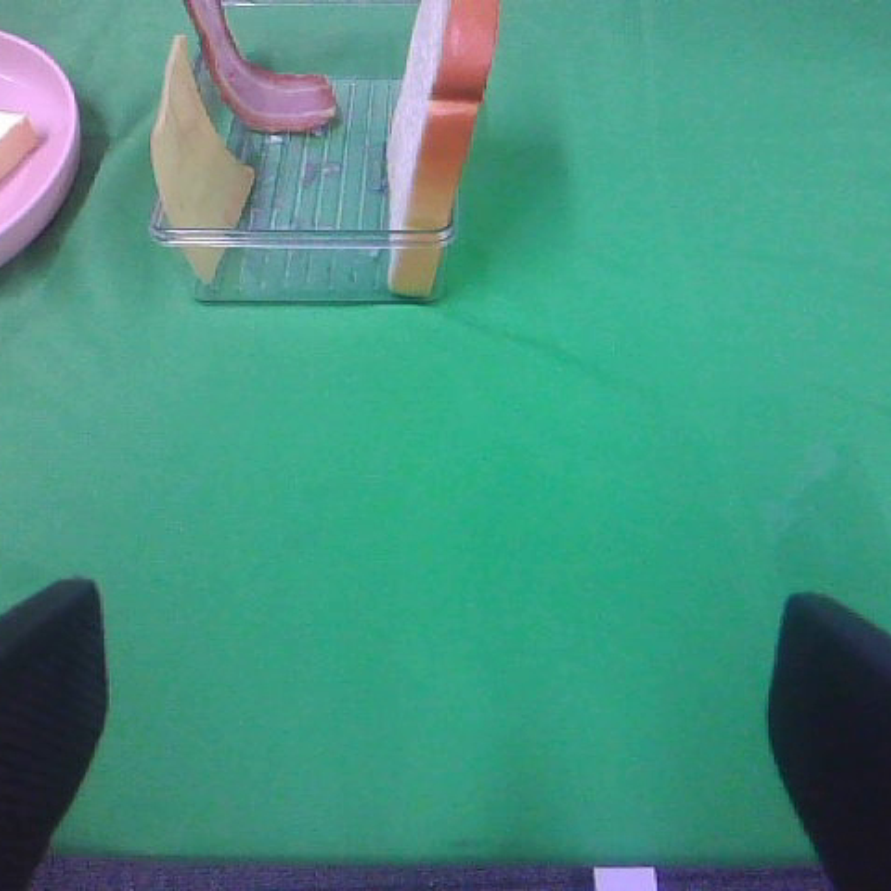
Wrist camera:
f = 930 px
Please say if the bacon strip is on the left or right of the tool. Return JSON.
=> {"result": "left"}
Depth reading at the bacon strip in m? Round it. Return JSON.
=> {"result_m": 0.51}
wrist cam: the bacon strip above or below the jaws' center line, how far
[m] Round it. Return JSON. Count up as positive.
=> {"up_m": 0.05}
